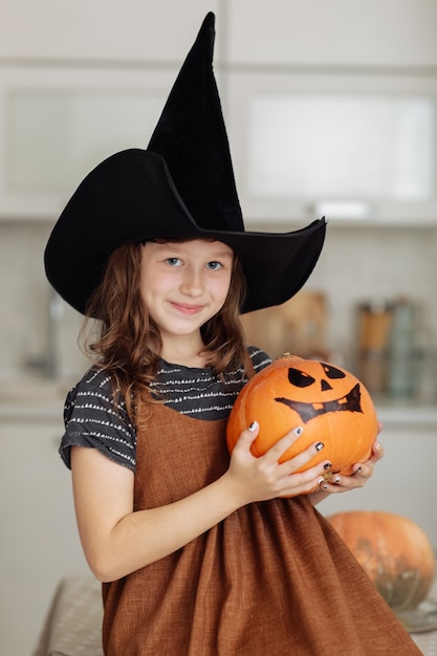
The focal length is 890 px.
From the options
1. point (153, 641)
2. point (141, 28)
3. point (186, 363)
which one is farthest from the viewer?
point (141, 28)

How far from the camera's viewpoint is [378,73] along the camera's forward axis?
2953mm

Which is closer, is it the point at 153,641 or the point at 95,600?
the point at 153,641

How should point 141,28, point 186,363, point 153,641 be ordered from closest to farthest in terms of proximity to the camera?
point 153,641
point 186,363
point 141,28

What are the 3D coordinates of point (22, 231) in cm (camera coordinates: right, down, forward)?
(-74, -37, 336)

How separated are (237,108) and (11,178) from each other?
79 centimetres

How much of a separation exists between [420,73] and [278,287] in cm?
180

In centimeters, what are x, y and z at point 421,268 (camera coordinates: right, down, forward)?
(78, -23, 342)

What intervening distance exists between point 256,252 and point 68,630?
2.17 feet

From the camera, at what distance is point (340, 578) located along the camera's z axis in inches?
46.6

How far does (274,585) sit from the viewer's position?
114cm

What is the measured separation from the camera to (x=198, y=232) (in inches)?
45.9

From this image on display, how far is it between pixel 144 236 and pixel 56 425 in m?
1.71

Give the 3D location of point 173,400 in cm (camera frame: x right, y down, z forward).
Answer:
(-6, 10, 128)

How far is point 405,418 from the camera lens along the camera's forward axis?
2.87 m

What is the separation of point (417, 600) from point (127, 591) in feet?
1.55

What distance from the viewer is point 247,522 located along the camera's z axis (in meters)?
1.22

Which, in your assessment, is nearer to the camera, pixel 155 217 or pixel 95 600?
pixel 155 217

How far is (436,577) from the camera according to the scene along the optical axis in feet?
5.17

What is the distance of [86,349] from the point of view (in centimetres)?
137

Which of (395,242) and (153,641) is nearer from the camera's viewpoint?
(153,641)

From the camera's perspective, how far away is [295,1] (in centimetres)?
291

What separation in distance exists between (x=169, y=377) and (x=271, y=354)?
1973 mm
